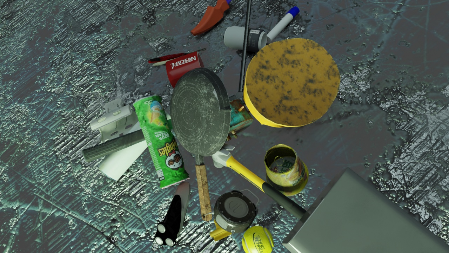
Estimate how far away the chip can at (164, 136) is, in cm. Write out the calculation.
Edges: (145, 96), (175, 184)
Real size across the view ≈ 22.5 cm
Size in pixels = √((175 − 145)² + (184 − 96)²) = 93 px
Focal length ≈ 320 px
Distance from the camera = focal length × real size ÷ size in pixels = 320 × 22.5 ÷ 93 = 77.4 cm
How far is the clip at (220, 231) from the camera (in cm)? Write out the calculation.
Edges: (214, 220), (231, 234)
Real size across the view ≈ 5.0 cm
Size in pixels = √((231 − 214)² + (234 − 220)²) = 22 px
Distance from the camera = focal length × real size ÷ size in pixels = 320 × 5.0 ÷ 22 = 72.7 cm
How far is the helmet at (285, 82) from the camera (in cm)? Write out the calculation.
Edges: (244, 83), (339, 83)
Real size across the view ≈ 23.3 cm
Size in pixels = 339 − 244 = 95 px
Distance from the camera = focal length × real size ÷ size in pixels = 320 × 23.3 ÷ 95 = 78.5 cm
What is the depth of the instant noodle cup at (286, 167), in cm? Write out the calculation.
Edges: (286, 145), (286, 196)
Real size across the view ≈ 11.2 cm
Size in pixels = 196 − 145 = 51 px
Distance from the camera = focal length × real size ÷ size in pixels = 320 × 11.2 ÷ 51 = 70.3 cm
